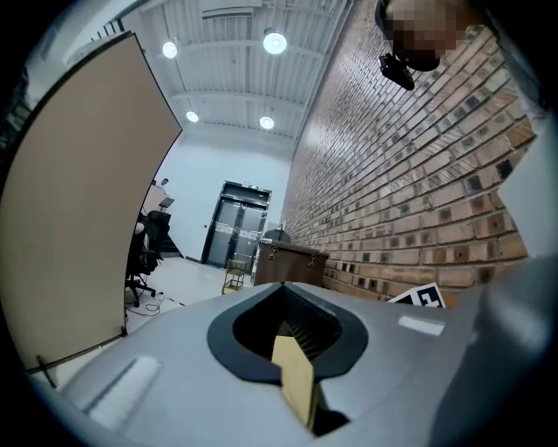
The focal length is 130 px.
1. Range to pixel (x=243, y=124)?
approximately 4.55 meters
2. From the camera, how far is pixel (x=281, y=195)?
approximately 4.60 meters
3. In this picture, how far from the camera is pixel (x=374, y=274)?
approximately 0.48 meters
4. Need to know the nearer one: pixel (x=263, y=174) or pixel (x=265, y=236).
pixel (x=265, y=236)
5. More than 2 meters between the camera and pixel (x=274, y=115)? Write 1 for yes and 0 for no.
1
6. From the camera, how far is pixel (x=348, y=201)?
approximately 0.82 meters
